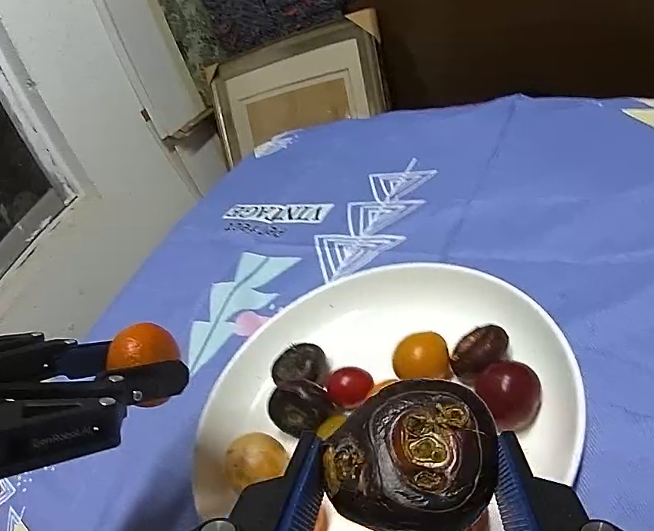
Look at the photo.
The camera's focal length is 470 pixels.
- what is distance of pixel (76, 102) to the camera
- Around 123.8 cm
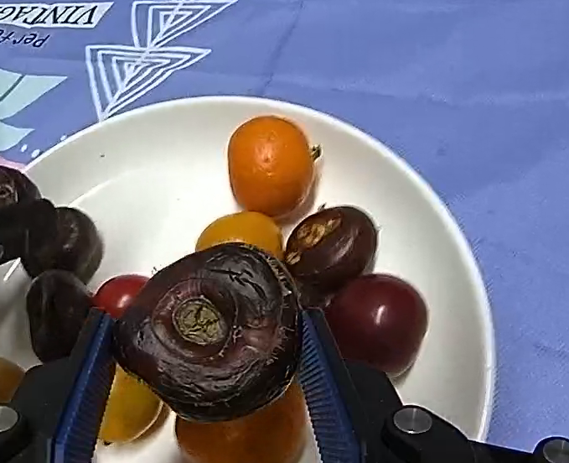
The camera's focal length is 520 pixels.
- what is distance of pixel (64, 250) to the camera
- Around 22.4 cm
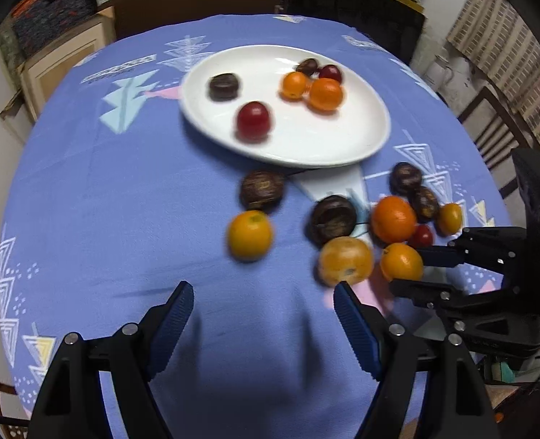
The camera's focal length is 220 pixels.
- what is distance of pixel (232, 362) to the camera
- Around 14.0 cm
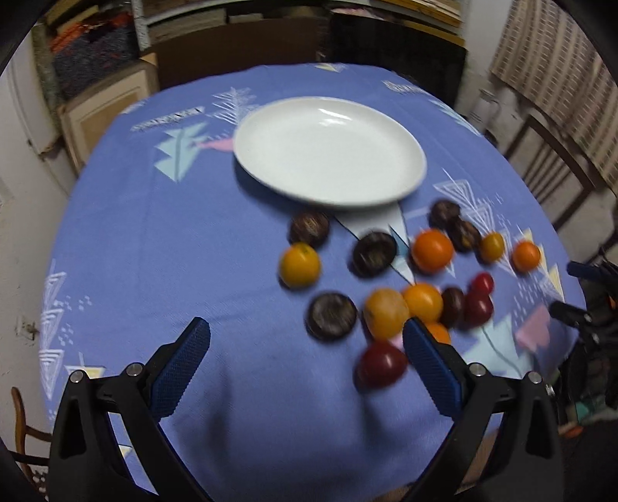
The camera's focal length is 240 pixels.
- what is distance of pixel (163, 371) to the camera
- Around 6.5 cm
